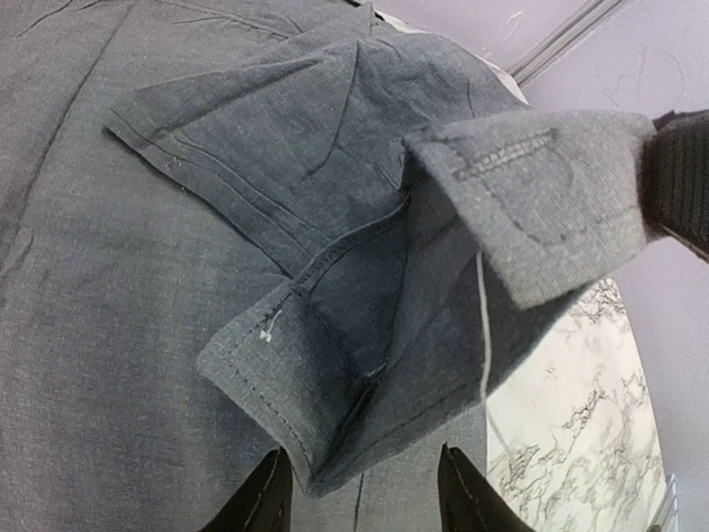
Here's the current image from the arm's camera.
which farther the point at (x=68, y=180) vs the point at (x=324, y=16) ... the point at (x=324, y=16)
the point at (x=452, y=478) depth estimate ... 7.6cm
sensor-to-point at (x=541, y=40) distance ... 50.4cm
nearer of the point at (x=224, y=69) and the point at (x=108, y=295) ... the point at (x=108, y=295)
